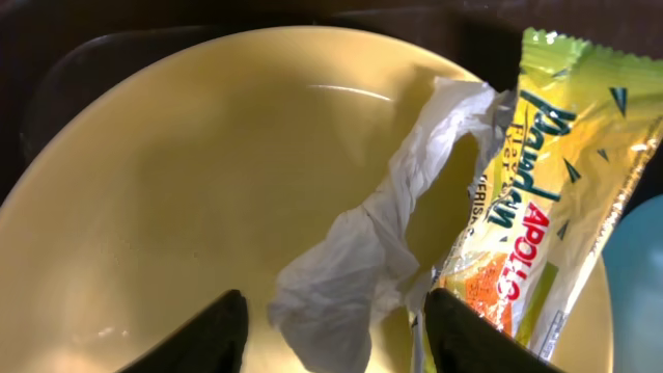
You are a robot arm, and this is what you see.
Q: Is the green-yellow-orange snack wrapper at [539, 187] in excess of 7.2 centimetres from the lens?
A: yes
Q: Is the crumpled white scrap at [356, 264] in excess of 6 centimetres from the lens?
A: yes
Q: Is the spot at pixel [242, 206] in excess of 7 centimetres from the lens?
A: yes
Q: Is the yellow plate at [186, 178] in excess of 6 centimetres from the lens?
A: yes
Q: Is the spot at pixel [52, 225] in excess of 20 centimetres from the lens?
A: no
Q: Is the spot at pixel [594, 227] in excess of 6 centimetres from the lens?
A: yes
